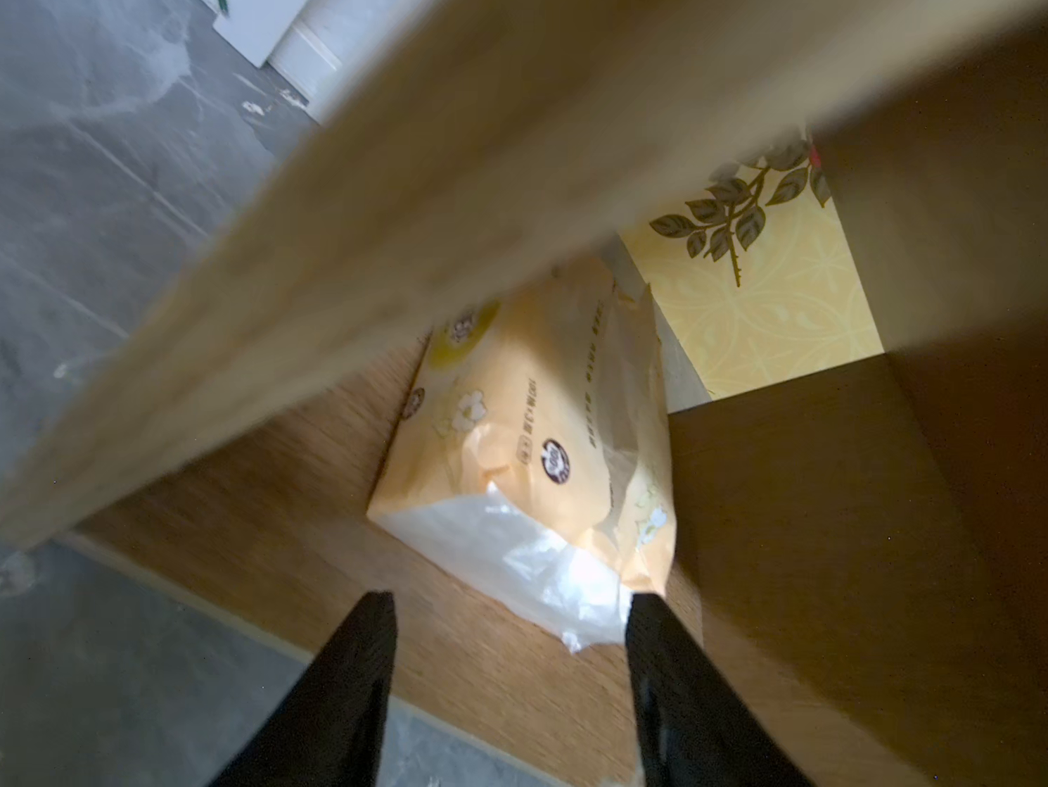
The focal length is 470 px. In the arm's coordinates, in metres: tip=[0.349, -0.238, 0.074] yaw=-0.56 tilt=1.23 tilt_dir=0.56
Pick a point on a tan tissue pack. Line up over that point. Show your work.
Tan tissue pack: at (521, 489)
Where the gripper would land: (309, 630)
Offset right in the picture ≈ 0.011 m
Offset up in the picture ≈ 0.028 m
Picture right, in the arm's axes = (cos(yaw), sin(yaw)) = (cos(-0.56), sin(-0.56)) = (0.847, -0.531)
Picture up, in the arm's axes = (-sin(yaw), cos(yaw)) = (0.531, 0.847)
Move = offset right × picture right + offset up × picture up = 0.011 × (0.847, -0.531) + 0.028 × (0.531, 0.847) = (0.024, 0.018) m
New position = tip + move = (0.349, -0.238) + (0.024, 0.018) = (0.373, -0.220) m
Length of the move = √(0.024² + 0.018²) = 0.030 m
Lined up before the move (within 0.02 m)? 0.030 ≥ 0.02, so no
